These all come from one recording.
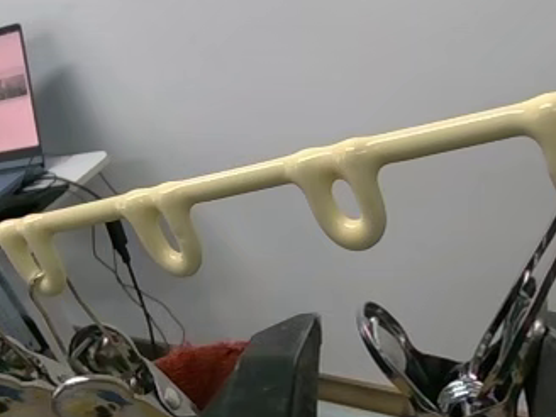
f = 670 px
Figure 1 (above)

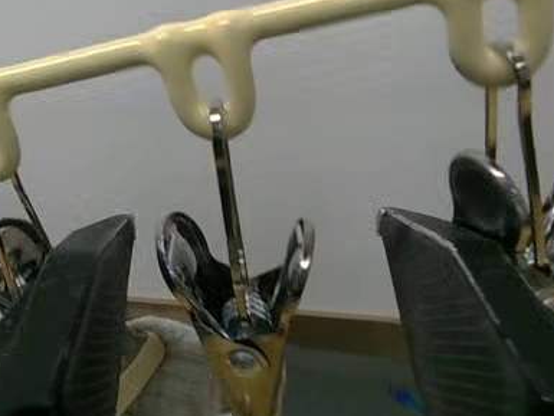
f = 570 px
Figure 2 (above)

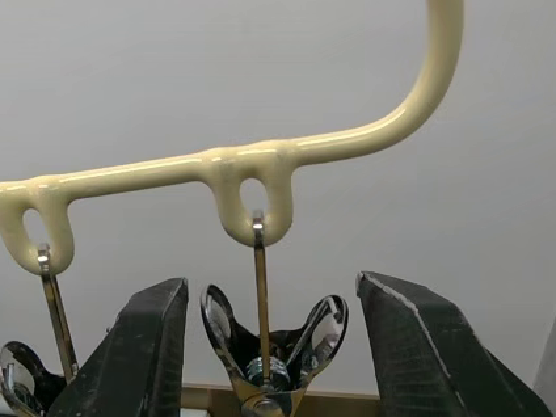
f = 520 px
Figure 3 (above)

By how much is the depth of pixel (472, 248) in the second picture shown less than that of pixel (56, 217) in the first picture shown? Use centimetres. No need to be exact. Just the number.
7
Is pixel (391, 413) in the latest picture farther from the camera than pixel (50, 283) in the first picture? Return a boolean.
False
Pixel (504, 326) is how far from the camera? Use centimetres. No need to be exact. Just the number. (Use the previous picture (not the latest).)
7
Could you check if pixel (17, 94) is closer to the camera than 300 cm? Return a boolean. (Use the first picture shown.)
True
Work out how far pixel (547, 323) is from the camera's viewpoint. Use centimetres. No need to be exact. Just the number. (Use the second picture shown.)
7
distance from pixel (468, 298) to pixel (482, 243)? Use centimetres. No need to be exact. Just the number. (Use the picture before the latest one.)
1
